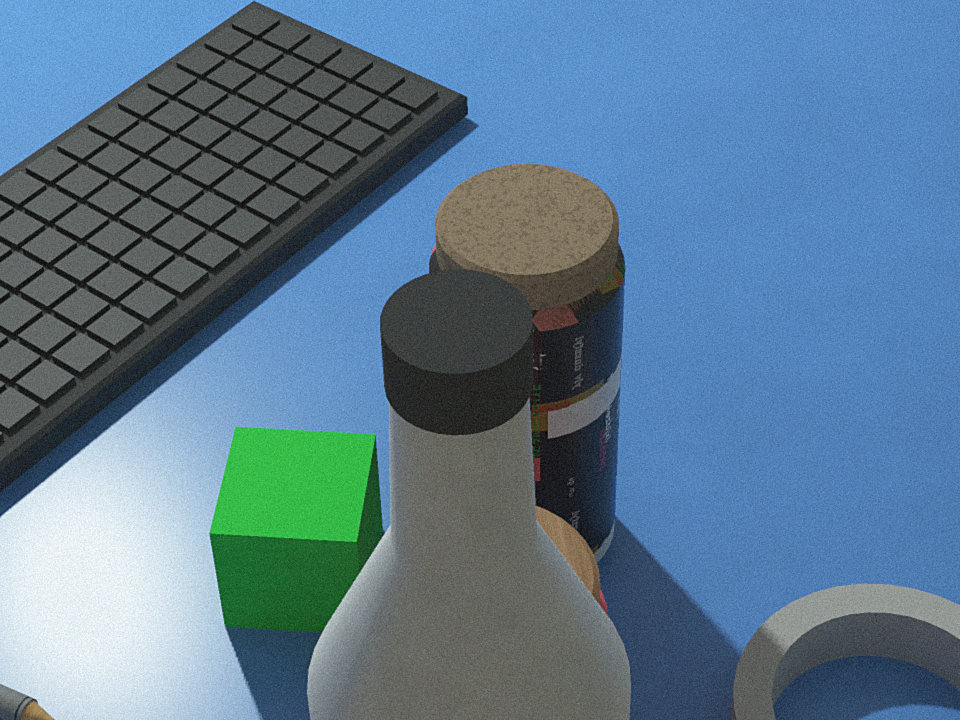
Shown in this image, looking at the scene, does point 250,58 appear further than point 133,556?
Yes

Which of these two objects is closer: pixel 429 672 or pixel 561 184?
pixel 429 672

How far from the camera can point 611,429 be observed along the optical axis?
0.702 m

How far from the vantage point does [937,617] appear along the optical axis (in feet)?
2.292

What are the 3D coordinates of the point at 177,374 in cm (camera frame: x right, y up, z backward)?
(-12.1, -0.6, -82.4)

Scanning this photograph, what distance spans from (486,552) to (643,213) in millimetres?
478

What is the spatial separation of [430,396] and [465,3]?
63.6 centimetres

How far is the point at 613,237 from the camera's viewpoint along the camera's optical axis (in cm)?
64.9

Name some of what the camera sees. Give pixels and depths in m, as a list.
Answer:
- keyboard (185,207): 0.877 m

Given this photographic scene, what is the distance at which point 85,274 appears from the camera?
2.766ft

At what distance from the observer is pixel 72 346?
812 millimetres

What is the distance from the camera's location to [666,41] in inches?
38.64

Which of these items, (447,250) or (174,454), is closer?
(447,250)

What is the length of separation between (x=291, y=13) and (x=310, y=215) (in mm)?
171

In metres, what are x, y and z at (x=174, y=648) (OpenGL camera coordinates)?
(-0.108, -0.102, -0.725)

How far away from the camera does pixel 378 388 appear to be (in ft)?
2.679

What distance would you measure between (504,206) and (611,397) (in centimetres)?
7.8

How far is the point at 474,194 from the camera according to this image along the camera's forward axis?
66.4cm
